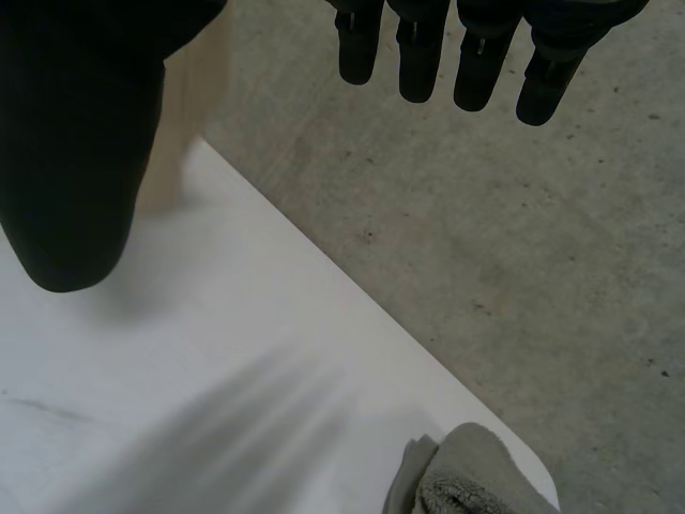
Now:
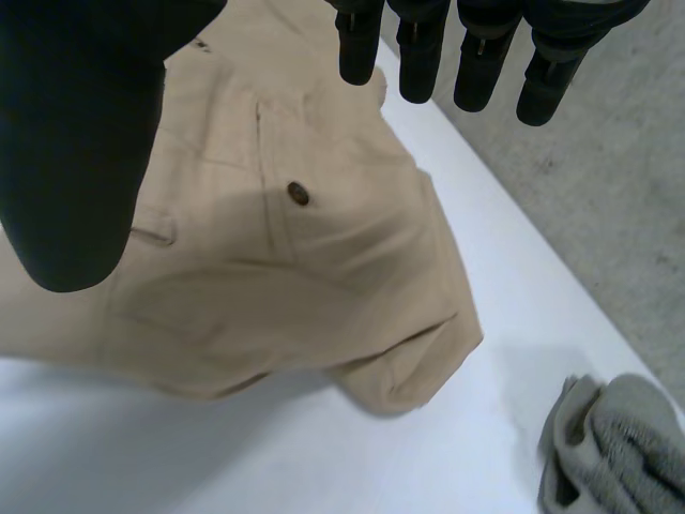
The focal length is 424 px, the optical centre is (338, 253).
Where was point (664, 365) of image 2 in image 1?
[503, 405]
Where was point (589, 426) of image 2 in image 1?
[419, 495]
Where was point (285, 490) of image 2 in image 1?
out of view
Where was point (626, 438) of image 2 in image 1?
[450, 498]
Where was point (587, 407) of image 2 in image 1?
[422, 472]
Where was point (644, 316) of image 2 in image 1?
[477, 361]
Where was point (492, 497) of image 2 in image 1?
out of view
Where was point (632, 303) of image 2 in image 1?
[464, 352]
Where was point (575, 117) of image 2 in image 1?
[380, 190]
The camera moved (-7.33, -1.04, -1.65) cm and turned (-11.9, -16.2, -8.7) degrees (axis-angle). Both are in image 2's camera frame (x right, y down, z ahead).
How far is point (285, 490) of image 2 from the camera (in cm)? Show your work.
Match in image 1: out of view, so can't triangulate
Depth by eye ≈ 21.1 cm
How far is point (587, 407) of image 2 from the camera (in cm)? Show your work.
Match in image 1: (422, 472)
Lens distortion: small
Without the rotation = (422, 472) rotated by (11.9, 16.2, 8.7) degrees = (515, 402)
Disparity in x = 515 - 587 = -72 px
Pixels from centre = 515 - 338 = 177 px
Depth = (focal length × move right - pixels from centre × move ahead) / disparity = (424 × (-7.33) - 177 × (-1.65)) / (-72) = (-3107.92 - (-292.05)) / (-72) = -2815.87 / (-72) = 39.1 cm
